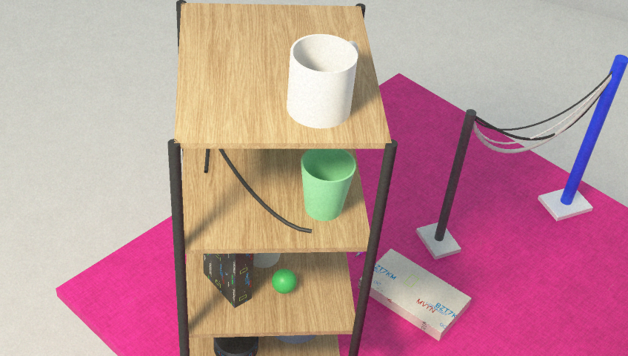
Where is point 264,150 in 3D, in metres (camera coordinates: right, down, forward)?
(-0.082, -0.045, 1.417)

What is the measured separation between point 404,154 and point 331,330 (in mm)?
761

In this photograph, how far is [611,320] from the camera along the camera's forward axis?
1755 mm

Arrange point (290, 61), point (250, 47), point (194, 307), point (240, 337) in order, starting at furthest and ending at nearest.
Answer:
point (240, 337) > point (194, 307) > point (250, 47) > point (290, 61)

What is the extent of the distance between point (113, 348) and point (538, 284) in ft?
2.908

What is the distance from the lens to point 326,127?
1.146 metres

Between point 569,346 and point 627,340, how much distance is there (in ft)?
0.414

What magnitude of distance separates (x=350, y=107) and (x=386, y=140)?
71 millimetres

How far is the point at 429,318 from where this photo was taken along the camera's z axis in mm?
1687

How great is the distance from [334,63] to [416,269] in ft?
2.372

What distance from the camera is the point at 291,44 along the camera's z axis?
4.217 feet

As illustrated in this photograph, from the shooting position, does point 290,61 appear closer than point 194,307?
Yes

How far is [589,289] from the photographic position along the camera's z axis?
1.811m

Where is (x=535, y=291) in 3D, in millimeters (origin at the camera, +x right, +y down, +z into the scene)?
(467, 240, 1795)

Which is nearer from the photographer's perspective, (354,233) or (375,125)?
(375,125)

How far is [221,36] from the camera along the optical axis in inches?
50.62

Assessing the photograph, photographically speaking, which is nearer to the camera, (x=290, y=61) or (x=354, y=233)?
(x=290, y=61)

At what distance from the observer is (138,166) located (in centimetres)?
285.7

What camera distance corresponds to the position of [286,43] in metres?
1.286

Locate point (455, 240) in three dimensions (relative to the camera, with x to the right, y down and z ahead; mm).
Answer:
(310, 137, 1865)

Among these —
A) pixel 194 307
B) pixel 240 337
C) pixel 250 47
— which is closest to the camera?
pixel 250 47

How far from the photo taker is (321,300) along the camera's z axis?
57.46 inches

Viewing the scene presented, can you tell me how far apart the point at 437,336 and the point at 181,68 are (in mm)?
786
